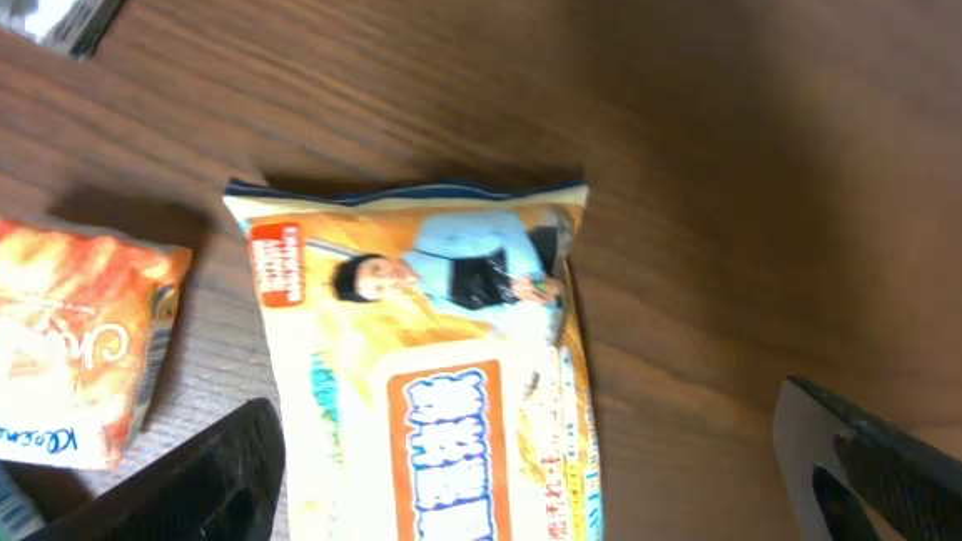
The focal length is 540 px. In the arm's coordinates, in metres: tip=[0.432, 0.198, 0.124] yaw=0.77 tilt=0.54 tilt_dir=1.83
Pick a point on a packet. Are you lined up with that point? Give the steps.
Packet: pixel (413, 276)
Spot straight below the gripper: (437, 350)
Error right in the picture ≈ -0.008 m
Error up in the picture ≈ 0.025 m
Picture right, in the arm's axes = (cos(yaw), sin(yaw)) = (cos(0.77), sin(0.77)) = (0.718, 0.696)
Picture up, in the arm's axes = (-sin(yaw), cos(yaw)) = (-0.696, 0.718)
Move = error right × picture right + error up × picture up = -0.008 × (0.718, 0.696) + 0.025 × (-0.696, 0.718) = (-0.023, 0.012) m
New position = tip + move = (0.432, 0.198) + (-0.023, 0.012) = (0.409, 0.210) m
Distance to move = √((-0.023)² + 0.012²) = 0.026 m
Lined up (within 0.02 m)? 0.026 ≥ 0.02, so no
